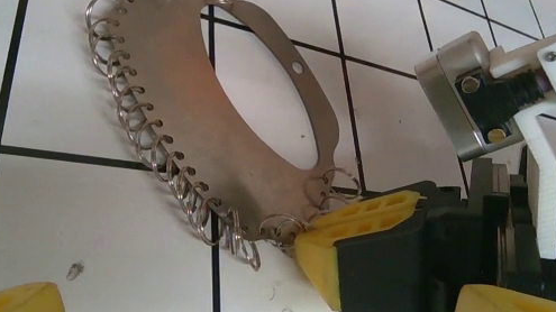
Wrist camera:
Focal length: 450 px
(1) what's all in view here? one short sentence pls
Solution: A flat curved metal piece with wire rings along its edge, yellow gripper fingertips, black and white mechanical parts, and a white tiled surface with dark lines.
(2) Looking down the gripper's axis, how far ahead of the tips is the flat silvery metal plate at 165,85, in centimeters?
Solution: 15.0
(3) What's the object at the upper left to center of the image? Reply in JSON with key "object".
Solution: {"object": "flat curved metal plate with an oval cutout and wire rings along its edge"}
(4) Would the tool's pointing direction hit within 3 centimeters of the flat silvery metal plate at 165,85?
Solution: no
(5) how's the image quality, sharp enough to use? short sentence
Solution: It's a bit soft and grainy, but bright enough that the main shapes are clear.
